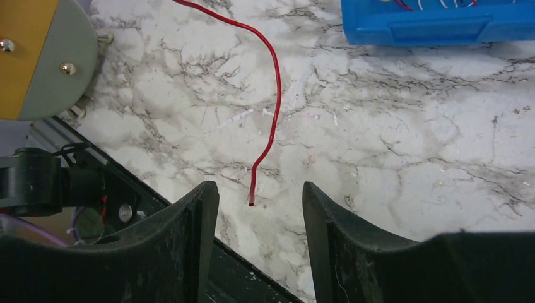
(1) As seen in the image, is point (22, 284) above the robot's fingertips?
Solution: no
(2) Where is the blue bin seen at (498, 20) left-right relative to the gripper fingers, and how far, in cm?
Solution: right 17.7 cm
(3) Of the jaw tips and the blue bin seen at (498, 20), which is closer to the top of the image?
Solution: the blue bin seen at (498, 20)
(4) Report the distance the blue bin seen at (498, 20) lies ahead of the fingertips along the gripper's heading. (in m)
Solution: about 0.124 m
